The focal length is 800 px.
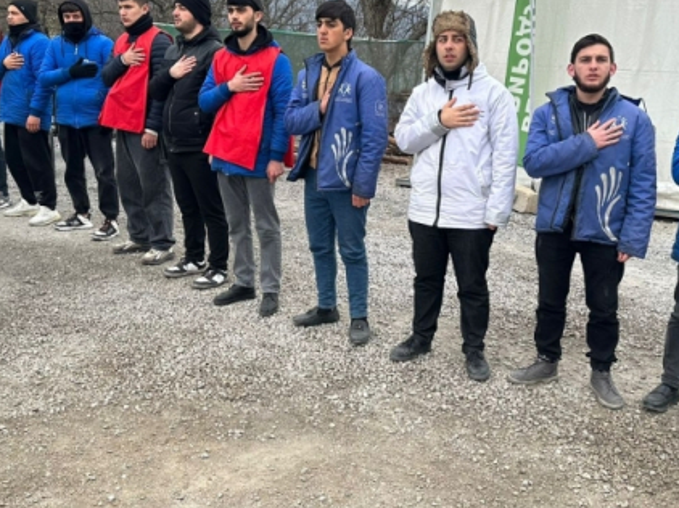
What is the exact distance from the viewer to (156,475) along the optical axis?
3162 millimetres

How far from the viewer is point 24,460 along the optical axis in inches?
128

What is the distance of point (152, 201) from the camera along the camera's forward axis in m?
5.71

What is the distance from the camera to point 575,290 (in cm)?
556

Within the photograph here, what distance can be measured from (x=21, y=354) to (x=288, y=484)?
1880 millimetres

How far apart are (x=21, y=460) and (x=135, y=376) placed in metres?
0.82

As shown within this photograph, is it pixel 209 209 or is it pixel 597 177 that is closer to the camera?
pixel 597 177

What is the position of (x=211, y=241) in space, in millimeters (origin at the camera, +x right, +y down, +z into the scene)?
(-836, -82, 5241)

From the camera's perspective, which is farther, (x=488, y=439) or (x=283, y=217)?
(x=283, y=217)

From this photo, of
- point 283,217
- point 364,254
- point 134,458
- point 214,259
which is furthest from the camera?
point 283,217

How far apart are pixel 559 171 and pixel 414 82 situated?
8364 millimetres

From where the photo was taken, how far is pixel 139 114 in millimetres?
5545

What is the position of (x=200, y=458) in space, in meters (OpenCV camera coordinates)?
(-0.56, 0.83, 3.28)

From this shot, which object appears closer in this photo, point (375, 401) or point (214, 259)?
point (375, 401)

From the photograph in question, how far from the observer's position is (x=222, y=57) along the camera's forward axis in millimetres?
4696

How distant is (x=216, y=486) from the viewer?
122 inches

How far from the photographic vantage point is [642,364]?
4.33 metres

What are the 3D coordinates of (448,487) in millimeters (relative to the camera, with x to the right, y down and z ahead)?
(417, 894, 3114)

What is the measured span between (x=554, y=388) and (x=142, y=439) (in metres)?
1.96

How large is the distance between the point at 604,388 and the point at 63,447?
2438 mm

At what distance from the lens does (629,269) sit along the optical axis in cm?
599

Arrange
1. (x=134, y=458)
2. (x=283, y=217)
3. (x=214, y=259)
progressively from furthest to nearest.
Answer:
(x=283, y=217), (x=214, y=259), (x=134, y=458)

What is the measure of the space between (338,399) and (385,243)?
2880 mm
